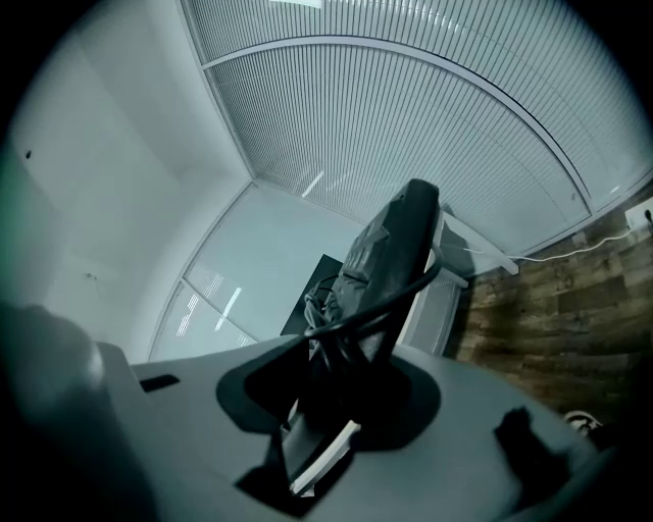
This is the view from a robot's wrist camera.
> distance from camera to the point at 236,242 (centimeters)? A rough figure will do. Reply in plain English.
Maybe 132 centimeters.
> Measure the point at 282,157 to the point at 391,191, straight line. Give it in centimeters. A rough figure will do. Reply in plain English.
It's about 92 centimeters.
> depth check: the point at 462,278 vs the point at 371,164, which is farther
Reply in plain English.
That's the point at 462,278.
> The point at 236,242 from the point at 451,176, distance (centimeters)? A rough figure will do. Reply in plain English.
About 168 centimeters.
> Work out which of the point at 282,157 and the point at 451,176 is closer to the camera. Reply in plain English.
The point at 451,176 sits closer.
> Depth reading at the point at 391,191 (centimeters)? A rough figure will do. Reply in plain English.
93 centimeters from the camera.
